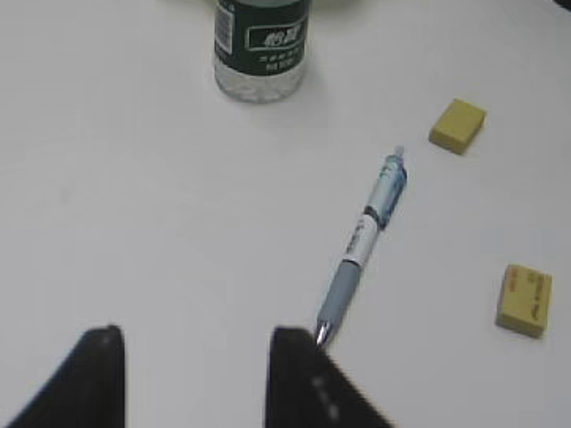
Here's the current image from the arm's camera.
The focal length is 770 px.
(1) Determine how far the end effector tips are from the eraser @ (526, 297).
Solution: ~12.5 inches
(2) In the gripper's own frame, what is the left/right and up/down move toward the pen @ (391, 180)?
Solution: 4.7 inches right and 3.5 inches down
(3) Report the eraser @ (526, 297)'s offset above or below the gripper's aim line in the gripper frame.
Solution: 4.8 inches down
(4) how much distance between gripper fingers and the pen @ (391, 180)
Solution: ~13.7 inches
